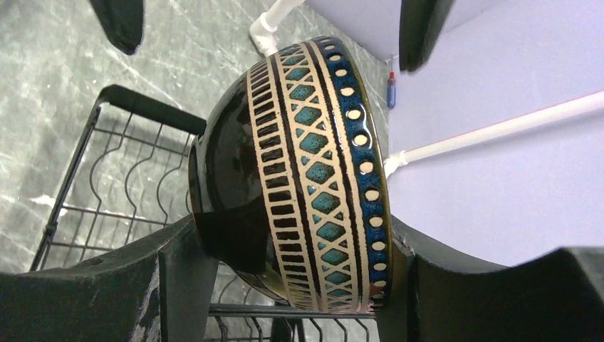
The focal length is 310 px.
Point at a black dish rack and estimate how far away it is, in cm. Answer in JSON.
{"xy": [122, 195], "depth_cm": 36.3}
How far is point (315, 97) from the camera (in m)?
0.086
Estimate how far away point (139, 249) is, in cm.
8.7
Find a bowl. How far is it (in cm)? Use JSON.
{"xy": [288, 189], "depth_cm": 8.4}
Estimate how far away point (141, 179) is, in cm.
38.0
